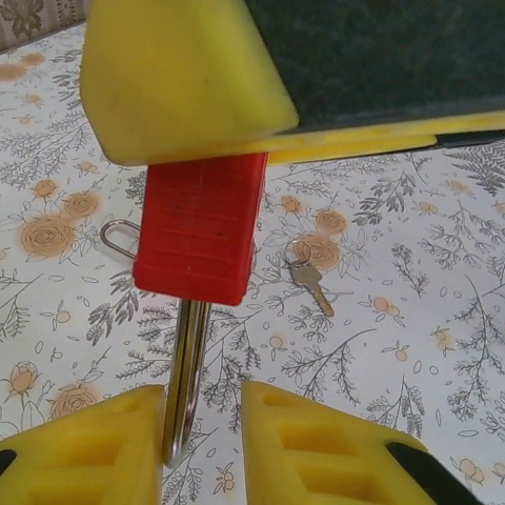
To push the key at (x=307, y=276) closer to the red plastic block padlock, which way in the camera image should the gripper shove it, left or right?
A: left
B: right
A

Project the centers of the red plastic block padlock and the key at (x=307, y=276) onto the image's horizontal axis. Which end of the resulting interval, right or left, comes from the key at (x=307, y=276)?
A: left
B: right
B

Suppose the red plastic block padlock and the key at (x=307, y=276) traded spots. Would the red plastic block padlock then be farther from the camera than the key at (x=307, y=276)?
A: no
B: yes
B

